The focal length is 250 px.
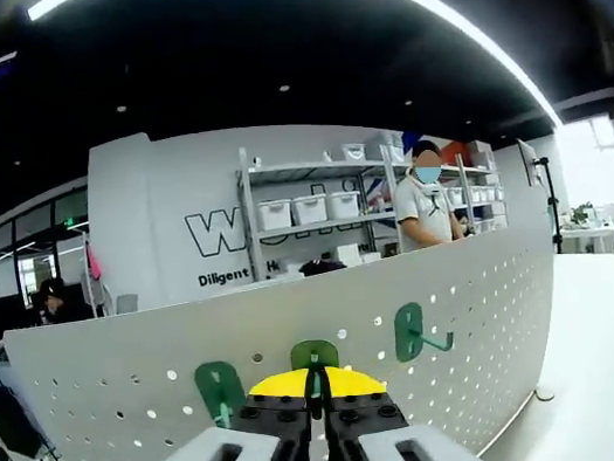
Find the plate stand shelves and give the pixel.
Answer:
[323, 228]

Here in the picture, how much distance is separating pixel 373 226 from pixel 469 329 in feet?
9.71

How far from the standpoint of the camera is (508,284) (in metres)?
0.20

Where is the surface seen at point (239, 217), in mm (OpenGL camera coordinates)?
(-718, 149, -2563)

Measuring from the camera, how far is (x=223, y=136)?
2.61 meters

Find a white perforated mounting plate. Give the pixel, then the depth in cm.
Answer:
(487, 304), 18.6 cm

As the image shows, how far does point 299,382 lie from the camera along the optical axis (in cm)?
8.8

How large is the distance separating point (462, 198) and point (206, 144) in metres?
3.42

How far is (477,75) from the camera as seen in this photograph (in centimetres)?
210.8

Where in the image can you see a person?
(422, 205)

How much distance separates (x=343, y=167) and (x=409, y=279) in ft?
8.17

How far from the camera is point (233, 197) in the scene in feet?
8.41

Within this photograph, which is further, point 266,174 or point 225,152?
point 225,152

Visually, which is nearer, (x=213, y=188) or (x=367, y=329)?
(x=367, y=329)

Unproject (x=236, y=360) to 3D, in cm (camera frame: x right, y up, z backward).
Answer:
(-3.8, -6.9, -11.6)

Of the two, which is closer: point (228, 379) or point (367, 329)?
point (228, 379)

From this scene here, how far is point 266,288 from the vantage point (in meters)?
0.12

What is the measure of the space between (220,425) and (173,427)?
3.2 centimetres

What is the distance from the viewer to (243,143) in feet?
8.79

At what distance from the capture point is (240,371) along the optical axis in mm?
116
